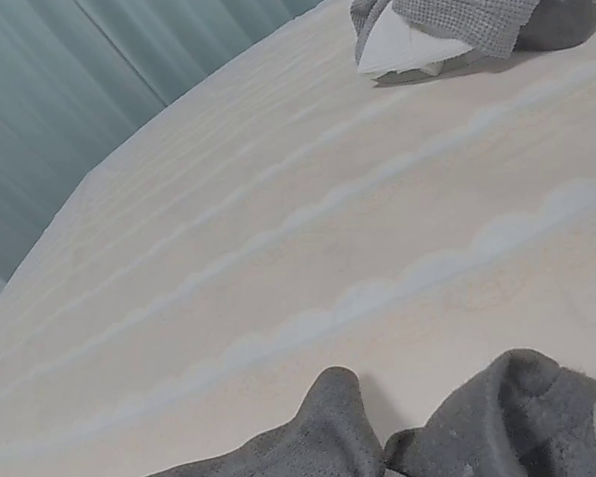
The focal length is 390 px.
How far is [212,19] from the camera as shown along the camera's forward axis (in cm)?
133.4

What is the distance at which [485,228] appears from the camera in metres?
0.133

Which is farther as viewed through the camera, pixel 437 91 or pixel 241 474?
pixel 437 91

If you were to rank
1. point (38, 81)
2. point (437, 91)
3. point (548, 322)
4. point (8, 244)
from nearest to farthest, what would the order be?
point (548, 322) → point (437, 91) → point (38, 81) → point (8, 244)

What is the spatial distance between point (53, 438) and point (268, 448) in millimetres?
206

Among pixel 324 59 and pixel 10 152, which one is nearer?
pixel 324 59

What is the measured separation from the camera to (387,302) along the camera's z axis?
0.452 feet

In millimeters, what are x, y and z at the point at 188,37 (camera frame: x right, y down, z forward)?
(-419, -742, 1378)

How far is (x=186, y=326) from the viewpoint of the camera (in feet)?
0.684

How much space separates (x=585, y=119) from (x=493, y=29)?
0.078 meters

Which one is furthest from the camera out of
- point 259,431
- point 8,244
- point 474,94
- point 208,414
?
point 8,244

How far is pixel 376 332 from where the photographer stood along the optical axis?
0.429ft

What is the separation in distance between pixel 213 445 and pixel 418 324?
0.092 meters

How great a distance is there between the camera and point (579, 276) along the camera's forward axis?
0.098 metres

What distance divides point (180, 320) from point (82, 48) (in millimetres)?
1632

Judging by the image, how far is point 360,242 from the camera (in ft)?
0.560

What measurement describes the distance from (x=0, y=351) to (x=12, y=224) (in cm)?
189.1

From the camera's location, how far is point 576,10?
0.576 feet

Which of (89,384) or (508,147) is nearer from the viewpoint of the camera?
(508,147)

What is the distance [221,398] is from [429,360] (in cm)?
8.9

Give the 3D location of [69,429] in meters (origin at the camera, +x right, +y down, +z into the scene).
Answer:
(-0.151, 0.117, 0.219)

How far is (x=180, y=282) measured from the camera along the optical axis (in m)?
0.250

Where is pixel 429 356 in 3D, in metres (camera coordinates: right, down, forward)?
(0.040, 0.036, 0.112)
